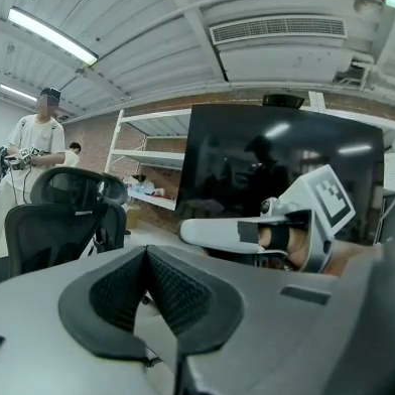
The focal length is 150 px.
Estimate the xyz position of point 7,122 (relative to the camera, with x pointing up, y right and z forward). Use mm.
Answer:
(2053, -5245, 1740)

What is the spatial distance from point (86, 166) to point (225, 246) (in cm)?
370.7

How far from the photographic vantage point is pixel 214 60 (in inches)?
55.45

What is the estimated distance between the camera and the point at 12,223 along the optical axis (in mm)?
227

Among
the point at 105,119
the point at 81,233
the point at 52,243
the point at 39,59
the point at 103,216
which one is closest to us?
the point at 52,243

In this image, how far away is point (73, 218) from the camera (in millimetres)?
454

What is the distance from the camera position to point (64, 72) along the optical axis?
4.949 ft

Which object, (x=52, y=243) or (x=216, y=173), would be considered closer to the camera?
(x=52, y=243)

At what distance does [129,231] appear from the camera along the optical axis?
1.375m

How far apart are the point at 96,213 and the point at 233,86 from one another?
206.3 centimetres

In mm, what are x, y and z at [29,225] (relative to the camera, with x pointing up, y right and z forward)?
(-113, -497, 285)

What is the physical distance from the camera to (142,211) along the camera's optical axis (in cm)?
209.8

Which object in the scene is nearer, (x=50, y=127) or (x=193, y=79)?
(x=50, y=127)

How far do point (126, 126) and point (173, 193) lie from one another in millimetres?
1623

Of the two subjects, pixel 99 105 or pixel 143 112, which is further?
pixel 99 105

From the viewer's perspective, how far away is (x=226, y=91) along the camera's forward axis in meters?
1.822

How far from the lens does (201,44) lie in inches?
46.77

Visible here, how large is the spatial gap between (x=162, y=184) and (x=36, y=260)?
175.5cm

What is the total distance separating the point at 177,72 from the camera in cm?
190.9

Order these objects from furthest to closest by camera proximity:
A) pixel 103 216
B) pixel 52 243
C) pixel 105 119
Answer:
pixel 105 119 > pixel 103 216 > pixel 52 243

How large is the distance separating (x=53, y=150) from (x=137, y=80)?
2.146 meters

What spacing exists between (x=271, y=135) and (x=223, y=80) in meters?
1.539

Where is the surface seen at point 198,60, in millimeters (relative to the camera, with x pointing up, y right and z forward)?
(1847, 164, 1666)
